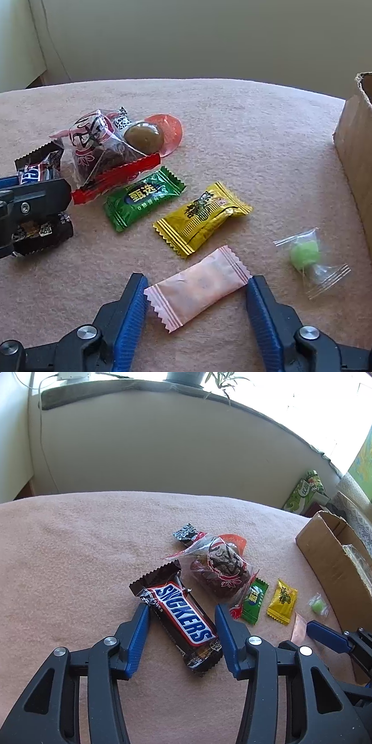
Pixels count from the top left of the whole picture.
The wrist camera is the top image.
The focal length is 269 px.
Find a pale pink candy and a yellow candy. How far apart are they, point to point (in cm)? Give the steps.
Pale pink candy: pixel (197, 291), depth ≈ 11.6 cm
Yellow candy: pixel (201, 218), depth ≈ 13.5 cm
Difference across the image ≈ 3.2 cm
Depth difference = 13.5 - 11.6 = 1.9 cm
Straight-line distance = √(difference across the image² + depth difference²) = √(3.2² + 1.9²) = 3.7 cm
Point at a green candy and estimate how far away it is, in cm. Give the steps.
Location: (144, 198)
Edge pixels: (108, 217), (175, 175)
Apparent size = √((175 - 108)² + (217 - 175)²) = 79 px
Physical size ≈ 4.7 cm
Distance = focal length · physical size / apparent size = 269 · 4.7 / 79 = 16.0 cm
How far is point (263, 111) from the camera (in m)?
0.203
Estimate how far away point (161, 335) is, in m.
0.108
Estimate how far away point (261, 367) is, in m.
0.097
